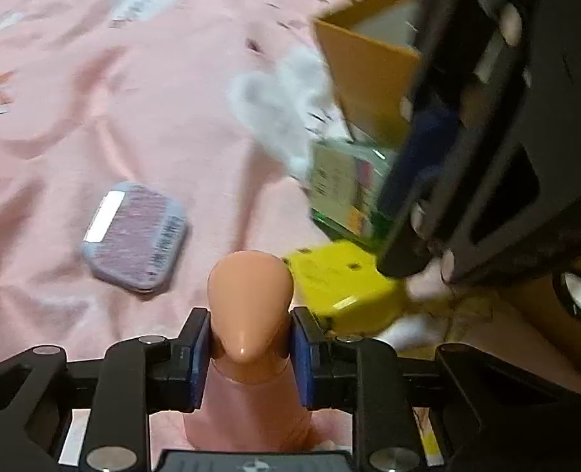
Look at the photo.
Q1. Which has the lower depth value, point column 234, row 310 or point column 177, row 107?
A1. Point column 234, row 310

Q2. Which has the lower depth value, point column 539, row 8 or point column 267, row 343?
A2. Point column 539, row 8

Q3. Which has the lower depth value, point column 333, row 108 or point column 545, row 293?
A3. Point column 545, row 293

